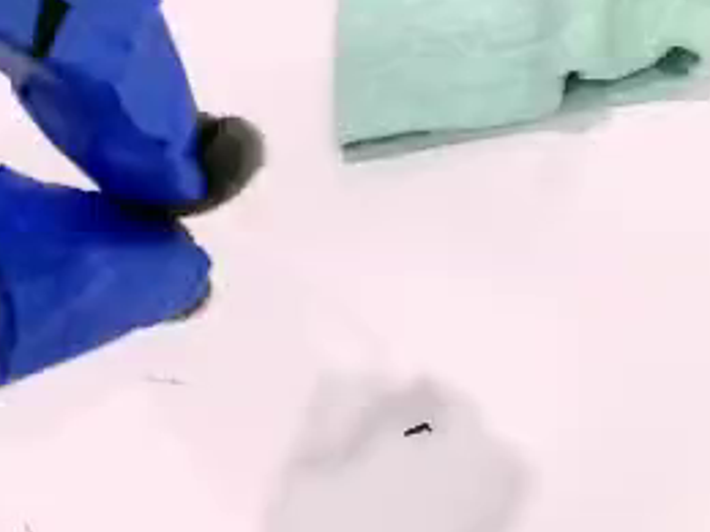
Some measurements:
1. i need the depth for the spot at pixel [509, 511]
approximately 177 millimetres
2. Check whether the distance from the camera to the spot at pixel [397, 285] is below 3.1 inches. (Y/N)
N
